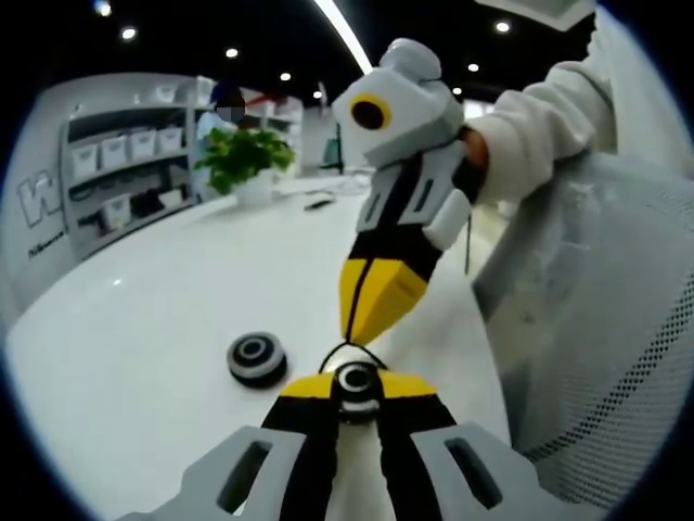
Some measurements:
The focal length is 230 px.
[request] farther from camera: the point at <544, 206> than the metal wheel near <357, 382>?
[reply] Yes.
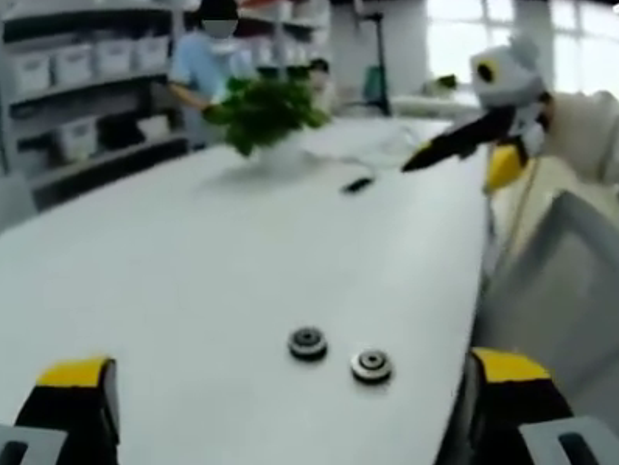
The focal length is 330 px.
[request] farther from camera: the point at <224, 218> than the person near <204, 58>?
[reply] No.
